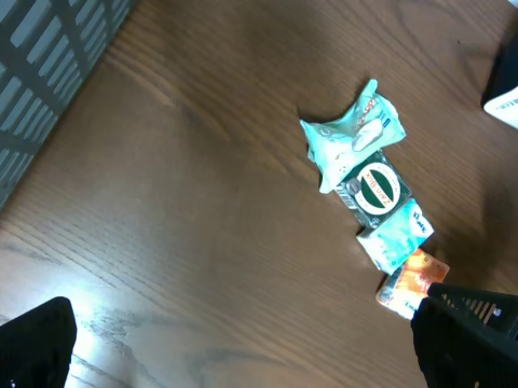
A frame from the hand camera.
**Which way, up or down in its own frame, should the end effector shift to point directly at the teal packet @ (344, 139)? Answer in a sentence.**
To aim directly at the teal packet @ (344, 139), the end effector must shift, in its own frame, down.

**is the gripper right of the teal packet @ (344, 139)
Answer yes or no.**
no

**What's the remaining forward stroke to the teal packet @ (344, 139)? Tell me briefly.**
Something like 26.9 cm.

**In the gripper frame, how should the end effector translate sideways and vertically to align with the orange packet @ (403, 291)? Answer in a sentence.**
The gripper should go 17.5 cm to the right and 18.8 cm down.

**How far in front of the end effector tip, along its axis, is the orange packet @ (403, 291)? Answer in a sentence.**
I'd say 22.3 cm.

